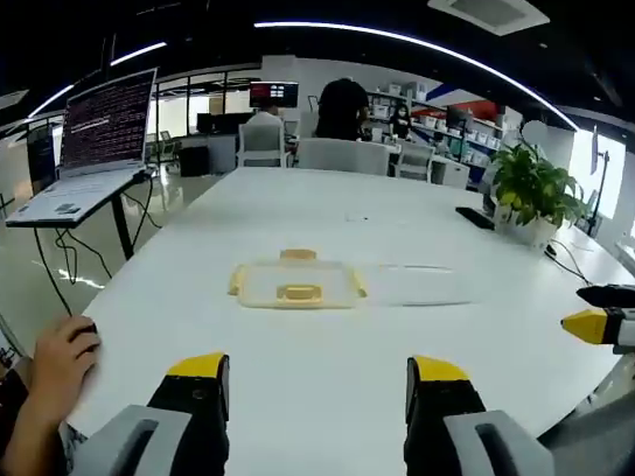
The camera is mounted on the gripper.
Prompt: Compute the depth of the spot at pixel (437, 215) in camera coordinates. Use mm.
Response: approximately 732 mm

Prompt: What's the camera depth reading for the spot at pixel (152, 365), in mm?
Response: approximately 207 mm

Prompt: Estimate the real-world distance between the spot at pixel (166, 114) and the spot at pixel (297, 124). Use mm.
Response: approximately 3613 mm

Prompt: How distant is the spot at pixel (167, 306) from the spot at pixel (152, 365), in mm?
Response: approximately 105 mm

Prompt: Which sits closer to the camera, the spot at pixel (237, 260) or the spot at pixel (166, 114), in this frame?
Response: the spot at pixel (237, 260)

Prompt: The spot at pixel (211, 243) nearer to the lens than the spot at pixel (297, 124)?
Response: yes

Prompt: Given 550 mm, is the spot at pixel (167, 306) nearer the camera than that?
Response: yes

